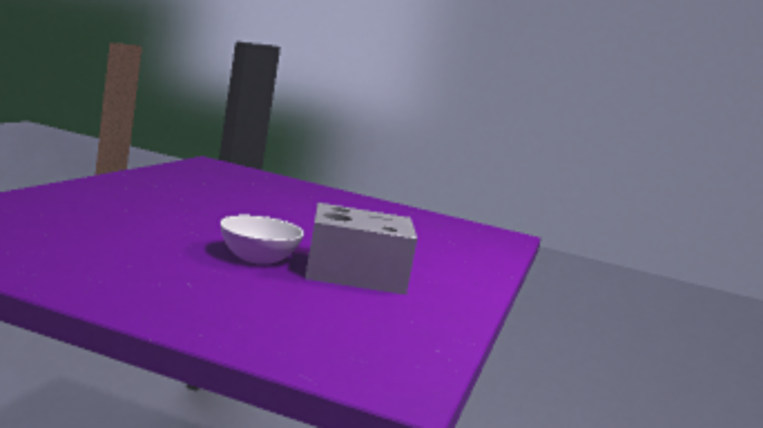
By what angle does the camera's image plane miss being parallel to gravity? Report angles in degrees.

Approximately 13 degrees.

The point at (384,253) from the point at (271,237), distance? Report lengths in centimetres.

Approximately 17.3 cm.

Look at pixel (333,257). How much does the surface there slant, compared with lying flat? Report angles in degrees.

Approximately 90 degrees.

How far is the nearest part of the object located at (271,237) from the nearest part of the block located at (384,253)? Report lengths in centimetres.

Approximately 1.1 cm.

